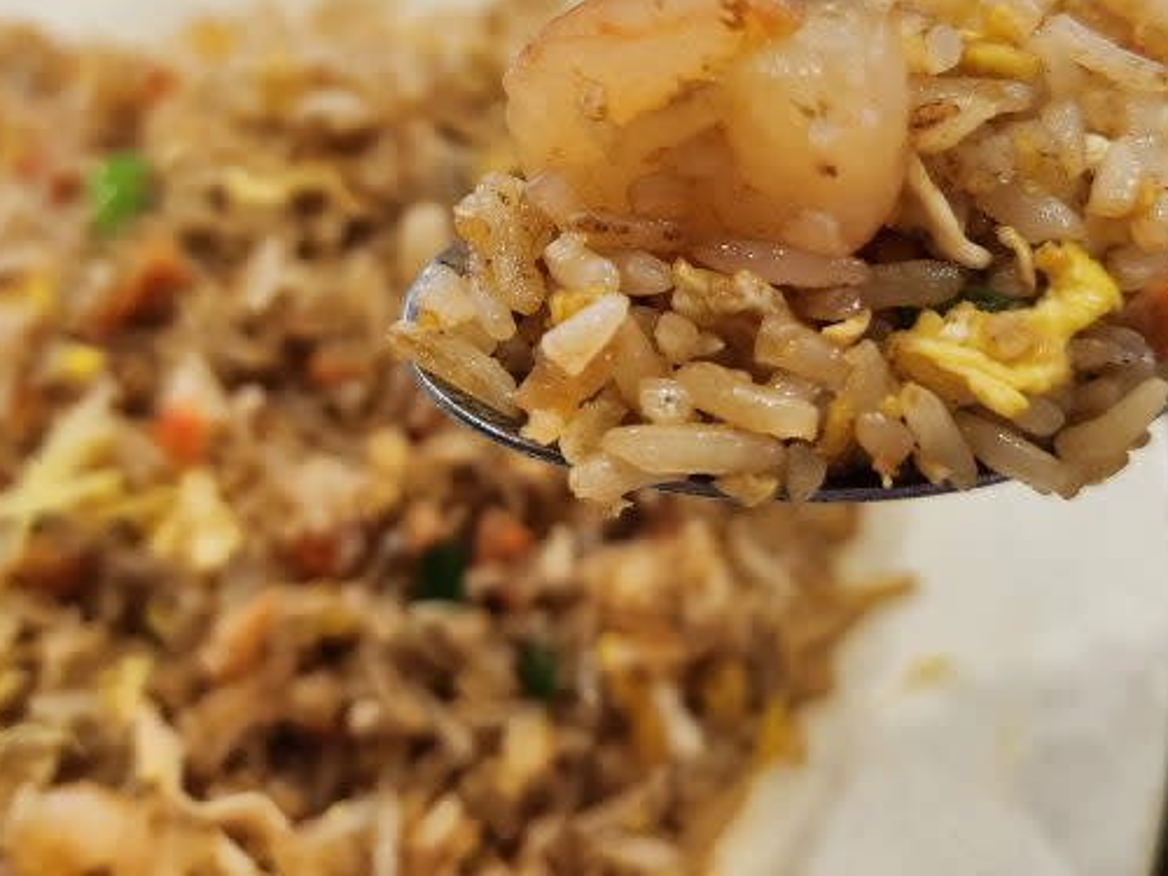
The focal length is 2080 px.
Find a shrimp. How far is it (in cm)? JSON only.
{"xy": [720, 108], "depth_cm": 15.1}
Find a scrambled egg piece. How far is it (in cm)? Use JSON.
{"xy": [1010, 337], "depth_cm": 15.0}
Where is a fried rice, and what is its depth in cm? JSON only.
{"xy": [879, 225], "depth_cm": 15.6}
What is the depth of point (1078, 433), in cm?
15.4
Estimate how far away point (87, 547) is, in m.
0.207
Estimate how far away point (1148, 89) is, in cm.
16.1
